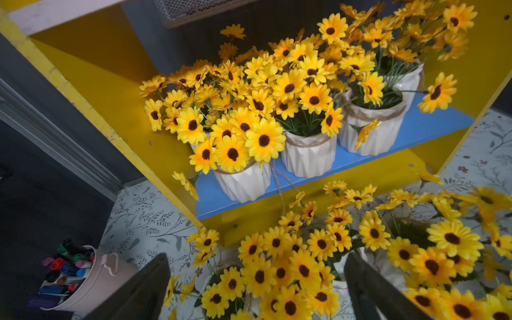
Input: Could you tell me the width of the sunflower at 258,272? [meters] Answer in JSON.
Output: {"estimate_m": 0.034}
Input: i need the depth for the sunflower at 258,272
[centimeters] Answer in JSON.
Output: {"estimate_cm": 19.6}
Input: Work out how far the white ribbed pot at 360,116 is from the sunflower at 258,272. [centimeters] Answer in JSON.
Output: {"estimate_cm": 23.6}
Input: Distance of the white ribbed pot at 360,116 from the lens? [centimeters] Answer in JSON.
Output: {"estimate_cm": 25.7}
